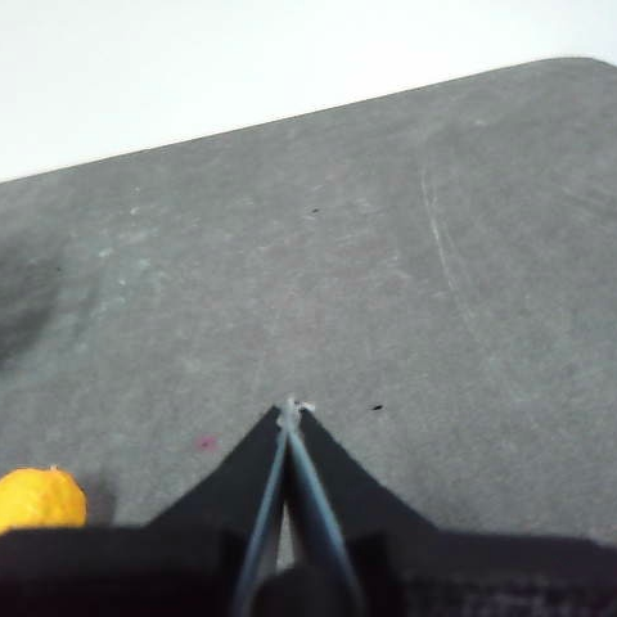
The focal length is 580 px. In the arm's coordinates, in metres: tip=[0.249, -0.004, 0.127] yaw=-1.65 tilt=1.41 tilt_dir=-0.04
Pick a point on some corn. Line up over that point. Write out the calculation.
Corn: pixel (21, 505)
Spot straight below the gripper: below the image
Gap right in the image ≈ -0.123 m
Gap up in the image ≈ 0.054 m
Image right, in the arm's axes = (cos(yaw), sin(yaw)) = (cos(-1.65), sin(-1.65)) = (-0.079, -0.997)
Image up, in the arm's axes = (-sin(yaw), cos(yaw)) = (0.997, -0.079)
Move = gap right * image right + gap up * image up = -0.123 * (-0.079, -0.997) + 0.054 * (0.997, -0.079) = (0.064, 0.118) m
Goal = tip + move = (0.249, -0.004) + (0.064, 0.118) = (0.313, 0.114) m
Distance to move = sqrt(0.064^2 + 0.118^2) = 0.134 m
Lined up before moving (within 0.02 m)? 0.134 >= 0.02, so no
